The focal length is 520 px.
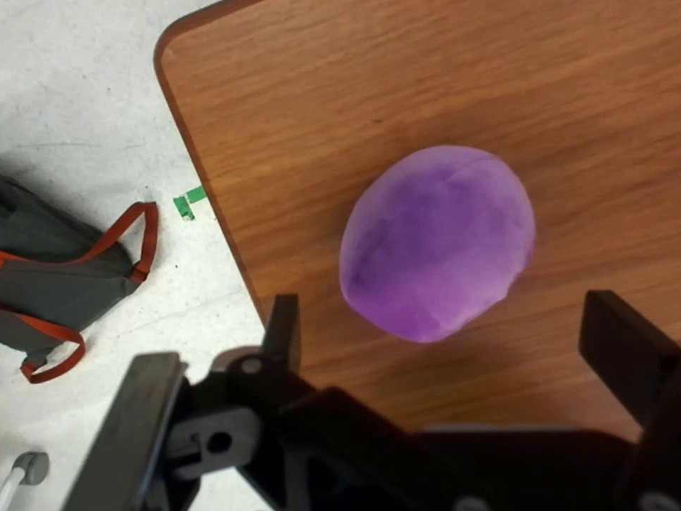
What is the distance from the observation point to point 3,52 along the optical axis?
0.842 meters

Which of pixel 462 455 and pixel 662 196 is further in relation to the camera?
pixel 662 196

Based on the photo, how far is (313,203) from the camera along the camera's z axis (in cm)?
20.5

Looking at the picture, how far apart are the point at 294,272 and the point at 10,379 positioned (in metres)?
1.082

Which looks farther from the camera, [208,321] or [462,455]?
[208,321]

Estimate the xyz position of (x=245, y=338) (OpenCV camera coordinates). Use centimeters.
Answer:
(-18.3, 15.9, 100.3)

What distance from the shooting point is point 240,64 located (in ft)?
0.626

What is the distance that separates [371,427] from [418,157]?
0.341 ft

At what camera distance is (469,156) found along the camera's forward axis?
159 millimetres

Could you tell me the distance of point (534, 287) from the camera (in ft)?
0.708

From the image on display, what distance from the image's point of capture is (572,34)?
0.614ft

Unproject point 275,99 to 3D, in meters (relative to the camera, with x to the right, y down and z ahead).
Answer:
(-0.024, -0.058, 0.194)

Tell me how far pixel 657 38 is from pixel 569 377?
0.139 meters

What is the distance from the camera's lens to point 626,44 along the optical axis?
18.8 centimetres

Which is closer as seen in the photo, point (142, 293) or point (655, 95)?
point (655, 95)

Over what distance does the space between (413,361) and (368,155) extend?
0.091 meters

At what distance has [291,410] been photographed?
92mm

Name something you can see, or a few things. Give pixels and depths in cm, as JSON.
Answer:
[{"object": "table", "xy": [676, 177], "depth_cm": 20.2}]
